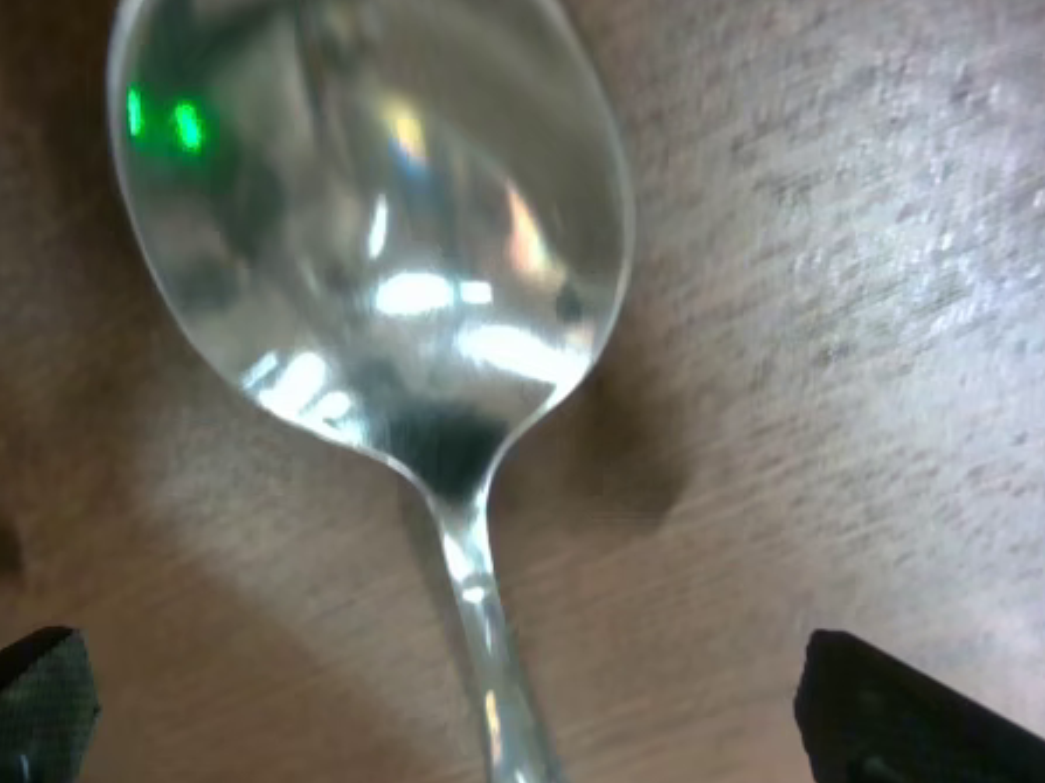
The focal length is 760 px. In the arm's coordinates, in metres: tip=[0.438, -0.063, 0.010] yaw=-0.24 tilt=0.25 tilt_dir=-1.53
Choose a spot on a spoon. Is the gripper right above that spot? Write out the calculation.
Spoon: at (375, 178)
Spot straight below the gripper: (428, 556)
Error right in the image ~ -0.005 m
Error up in the image ~ 0.058 m
Image right, in the arm's axes = (cos(yaw), sin(yaw)) = (cos(-0.24), sin(-0.24)) = (0.971, -0.238)
Image up, in the arm's axes = (-sin(yaw), cos(yaw)) = (0.238, 0.971)
Move = error right * image right + error up * image up = -0.005 * (0.971, -0.238) + 0.058 * (0.238, 0.971) = (0.009, 0.058) m
Target = tip + move = (0.438, -0.063) + (0.009, 0.058) = (0.447, -0.005) m
Distance to move = sqrt(0.009**2 + 0.058**2) = 0.059 m
Lined up (within 0.02 m)? 0.059 >= 0.02, so no
